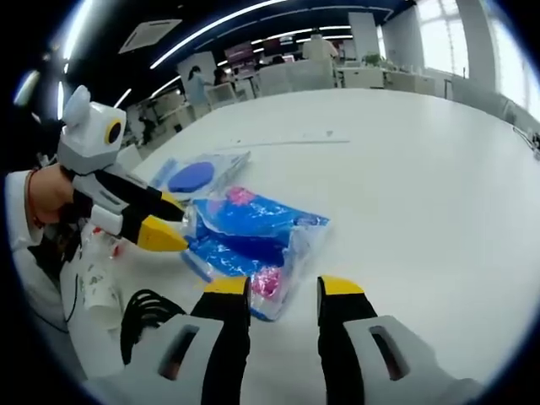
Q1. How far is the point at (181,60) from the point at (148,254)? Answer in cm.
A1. Just about 547.2 cm.

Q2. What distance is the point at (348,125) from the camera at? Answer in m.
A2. Approximately 0.332 m.

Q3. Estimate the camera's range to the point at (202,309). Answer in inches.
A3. 2.5 in or so.

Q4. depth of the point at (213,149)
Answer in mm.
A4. Around 390 mm.

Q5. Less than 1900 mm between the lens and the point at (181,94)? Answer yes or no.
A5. no

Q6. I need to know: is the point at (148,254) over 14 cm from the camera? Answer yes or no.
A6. yes

